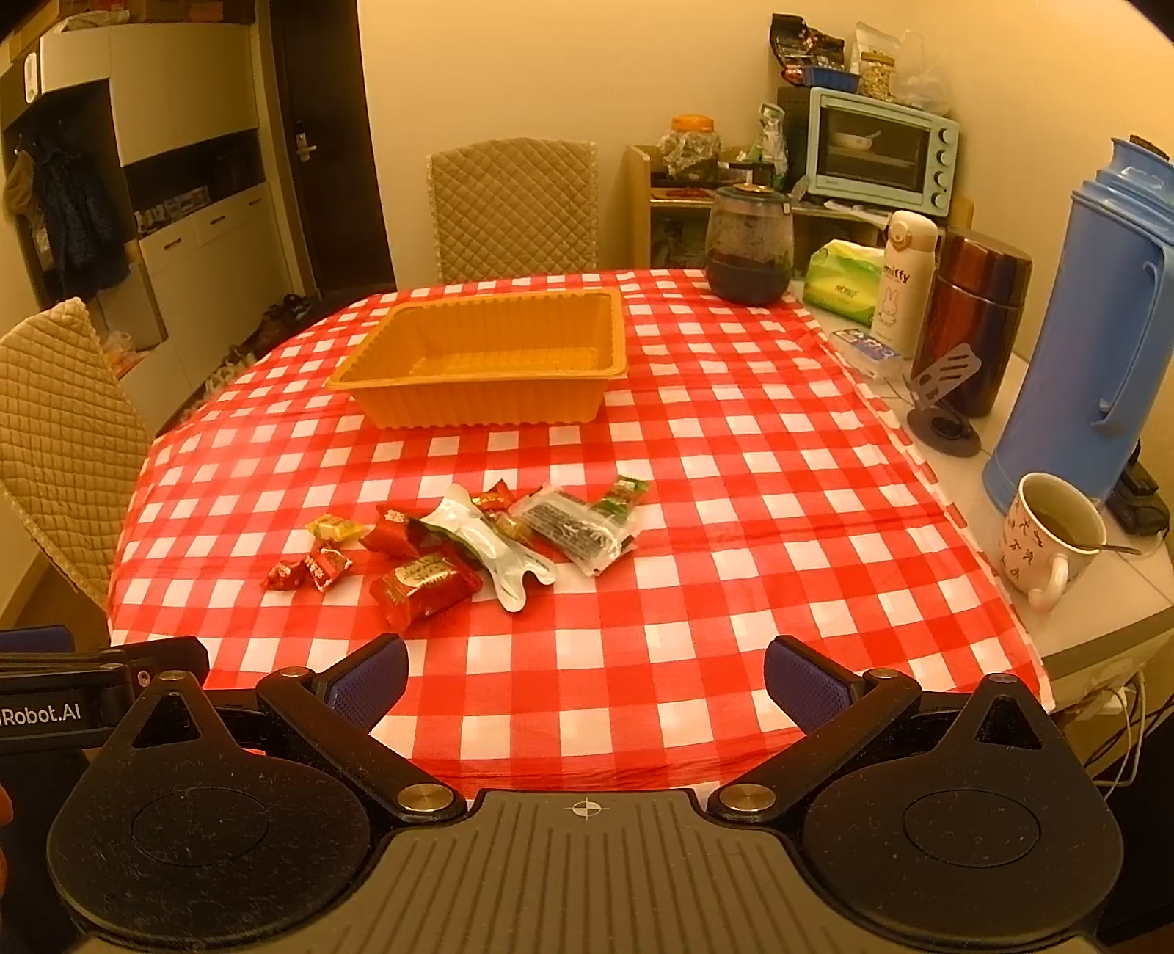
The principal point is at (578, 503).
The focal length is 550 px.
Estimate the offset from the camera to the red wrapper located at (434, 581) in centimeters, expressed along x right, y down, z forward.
[-9.7, 4.7, 33.8]
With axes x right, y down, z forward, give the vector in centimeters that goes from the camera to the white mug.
[32.3, 2.6, 28.0]
